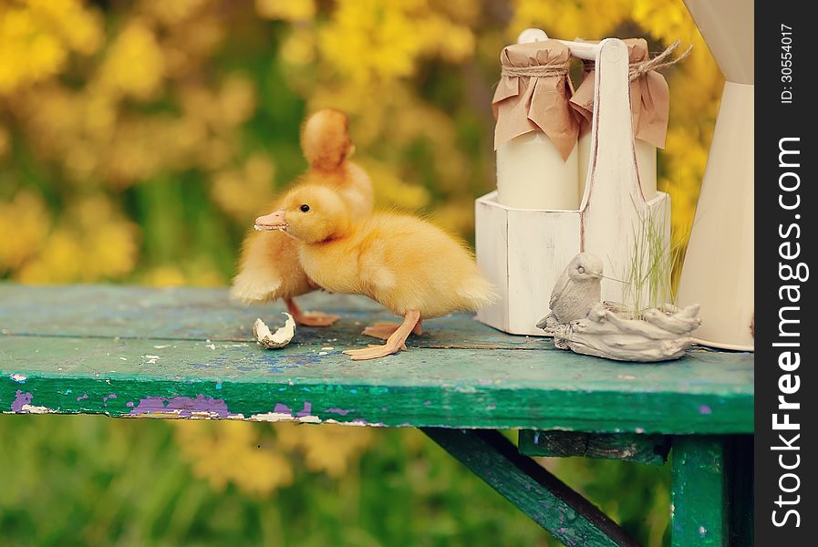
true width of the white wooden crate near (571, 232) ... 12.0 centimeters
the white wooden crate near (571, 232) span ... 20.7 centimeters
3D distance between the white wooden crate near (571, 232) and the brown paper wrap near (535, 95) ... 9.7 centimeters
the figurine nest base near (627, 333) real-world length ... 9.7 centimeters
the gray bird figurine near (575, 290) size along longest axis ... 5.7 centimeters
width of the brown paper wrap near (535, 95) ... 6.8 centimeters
